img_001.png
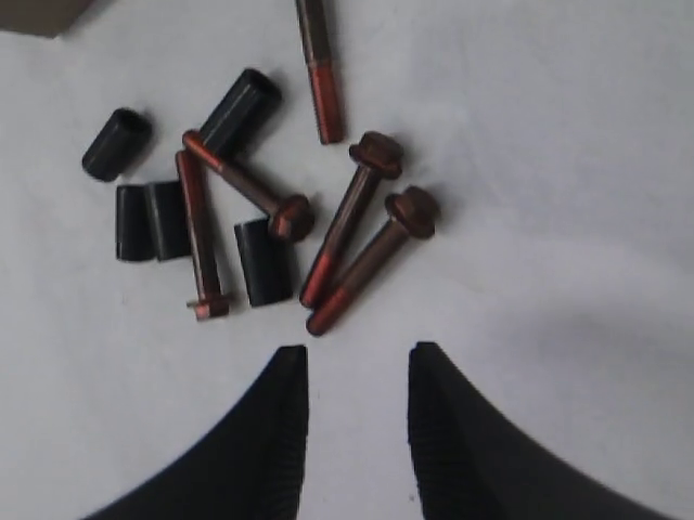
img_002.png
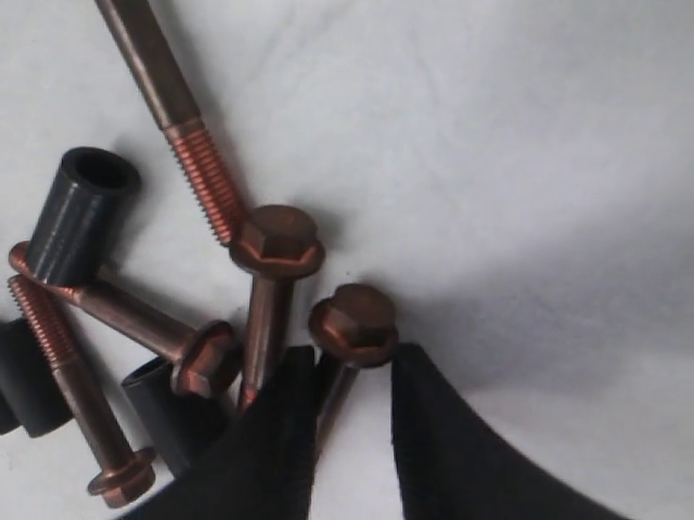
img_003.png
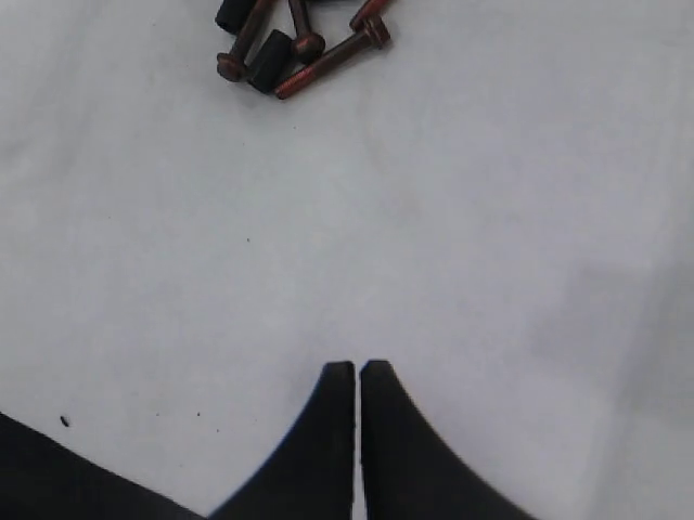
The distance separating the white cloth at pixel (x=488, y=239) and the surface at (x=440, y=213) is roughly 2.7 cm.
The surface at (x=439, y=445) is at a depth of 8.3 cm.
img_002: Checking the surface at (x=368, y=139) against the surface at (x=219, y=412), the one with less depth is the surface at (x=368, y=139).
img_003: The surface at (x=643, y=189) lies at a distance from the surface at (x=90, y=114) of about 32.4 cm.
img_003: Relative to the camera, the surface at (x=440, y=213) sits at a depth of 27.3 cm.
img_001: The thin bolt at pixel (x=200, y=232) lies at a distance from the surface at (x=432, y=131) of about 10.5 cm.
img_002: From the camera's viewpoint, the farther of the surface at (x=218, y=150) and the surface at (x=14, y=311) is the surface at (x=14, y=311).
